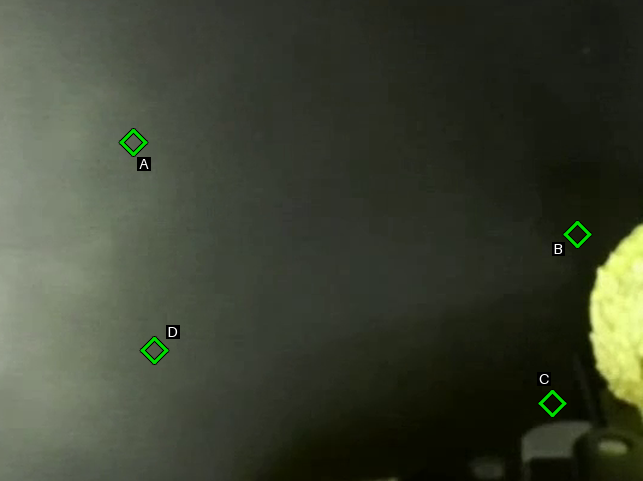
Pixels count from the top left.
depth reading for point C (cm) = 18
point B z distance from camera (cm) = 17
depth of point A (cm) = 19
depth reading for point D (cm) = 20
